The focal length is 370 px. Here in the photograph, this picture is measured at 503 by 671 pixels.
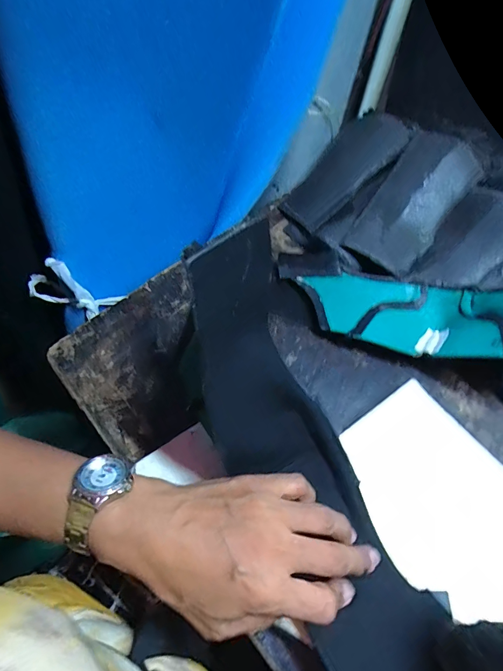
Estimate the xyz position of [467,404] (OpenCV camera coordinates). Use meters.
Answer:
(0.201, 0.064, 0.346)

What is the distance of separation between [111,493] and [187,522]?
0.160 feet

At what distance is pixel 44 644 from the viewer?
0.154 m

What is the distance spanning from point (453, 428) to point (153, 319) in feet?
1.017

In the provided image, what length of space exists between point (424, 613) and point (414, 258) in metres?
0.315

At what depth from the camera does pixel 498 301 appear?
0.330m

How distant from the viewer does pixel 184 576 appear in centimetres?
20.7

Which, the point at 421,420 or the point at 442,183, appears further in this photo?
the point at 442,183

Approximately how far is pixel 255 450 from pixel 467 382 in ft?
0.755

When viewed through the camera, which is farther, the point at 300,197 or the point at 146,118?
the point at 300,197

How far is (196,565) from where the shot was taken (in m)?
0.206

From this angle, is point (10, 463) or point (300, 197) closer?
point (10, 463)

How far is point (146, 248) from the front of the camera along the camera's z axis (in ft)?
1.820

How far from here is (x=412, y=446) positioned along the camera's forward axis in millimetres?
312

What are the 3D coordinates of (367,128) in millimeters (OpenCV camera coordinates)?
(150, -269, 485)

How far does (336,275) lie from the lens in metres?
0.396

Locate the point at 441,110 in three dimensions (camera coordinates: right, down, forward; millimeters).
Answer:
(303, -359, 595)

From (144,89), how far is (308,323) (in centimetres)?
28.1

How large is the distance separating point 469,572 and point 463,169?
386mm

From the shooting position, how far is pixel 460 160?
1.343ft

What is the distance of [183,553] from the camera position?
20.7cm

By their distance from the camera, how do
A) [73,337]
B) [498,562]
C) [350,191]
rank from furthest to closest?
[350,191], [73,337], [498,562]

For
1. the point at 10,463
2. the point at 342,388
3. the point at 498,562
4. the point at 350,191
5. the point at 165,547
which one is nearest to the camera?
the point at 165,547
